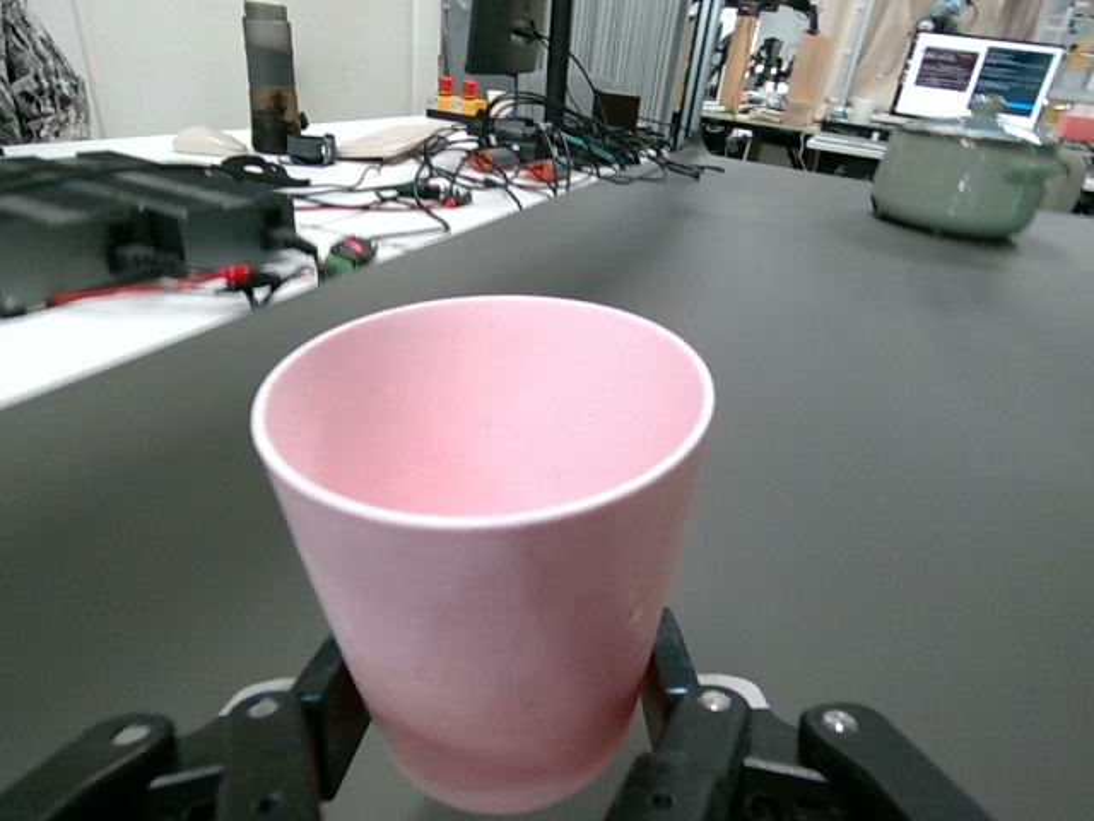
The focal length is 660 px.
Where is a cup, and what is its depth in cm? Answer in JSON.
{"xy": [481, 460], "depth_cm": 14.3}
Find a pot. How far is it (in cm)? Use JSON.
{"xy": [959, 178], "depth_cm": 97.3}
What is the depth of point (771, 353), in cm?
52.0
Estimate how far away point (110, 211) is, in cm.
49.5
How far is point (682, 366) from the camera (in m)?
0.111
